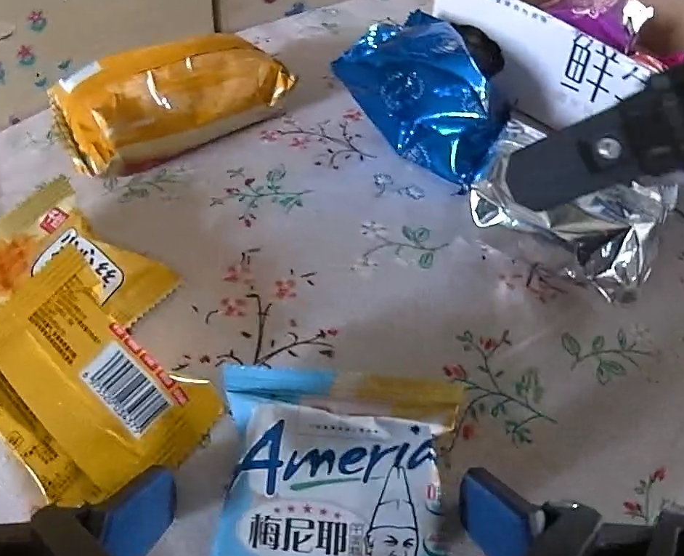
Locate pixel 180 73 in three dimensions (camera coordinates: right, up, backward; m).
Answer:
(-0.074, 0.098, -0.235)

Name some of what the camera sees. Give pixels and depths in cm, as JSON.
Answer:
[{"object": "desk", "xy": [326, 266], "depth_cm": 21.0}, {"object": "white pack", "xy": [333, 513], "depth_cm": 13.0}]

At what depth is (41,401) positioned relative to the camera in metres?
0.142

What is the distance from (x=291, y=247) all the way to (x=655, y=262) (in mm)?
167

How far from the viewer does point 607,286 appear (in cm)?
20.3

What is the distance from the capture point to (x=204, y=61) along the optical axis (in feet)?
0.794

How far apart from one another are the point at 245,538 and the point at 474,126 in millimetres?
185

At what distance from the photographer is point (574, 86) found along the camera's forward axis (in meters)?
0.252

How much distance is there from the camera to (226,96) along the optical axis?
24.9 centimetres

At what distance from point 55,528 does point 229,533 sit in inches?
2.33

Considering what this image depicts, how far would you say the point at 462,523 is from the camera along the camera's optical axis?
5.54 inches

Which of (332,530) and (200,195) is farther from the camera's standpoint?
(200,195)

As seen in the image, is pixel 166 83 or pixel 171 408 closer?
pixel 171 408

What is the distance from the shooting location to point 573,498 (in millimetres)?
155

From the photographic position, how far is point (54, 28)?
0.861 feet

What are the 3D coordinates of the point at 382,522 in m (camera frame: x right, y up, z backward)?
(0.011, -0.062, -0.129)

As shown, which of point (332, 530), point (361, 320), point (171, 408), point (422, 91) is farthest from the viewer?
point (422, 91)

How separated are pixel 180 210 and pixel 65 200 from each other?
51 mm
